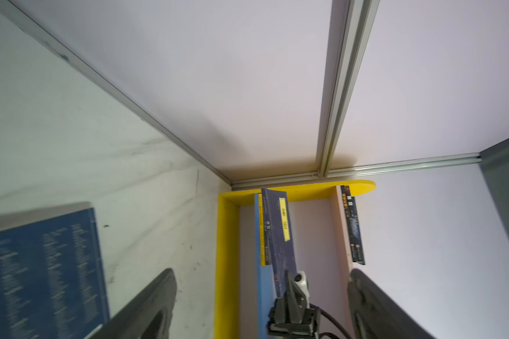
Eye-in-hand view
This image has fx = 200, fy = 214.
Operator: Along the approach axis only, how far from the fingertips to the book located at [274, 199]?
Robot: 28.8 centimeters
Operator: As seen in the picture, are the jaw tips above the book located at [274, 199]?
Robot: no
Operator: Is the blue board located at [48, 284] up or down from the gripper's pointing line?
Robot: down
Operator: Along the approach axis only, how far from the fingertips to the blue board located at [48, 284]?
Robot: 7.7 centimeters
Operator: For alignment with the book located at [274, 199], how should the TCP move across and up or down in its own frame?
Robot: right: 2.5 centimeters, down: 15.4 centimeters
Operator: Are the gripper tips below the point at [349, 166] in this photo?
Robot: yes
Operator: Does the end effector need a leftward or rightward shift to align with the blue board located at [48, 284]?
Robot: left
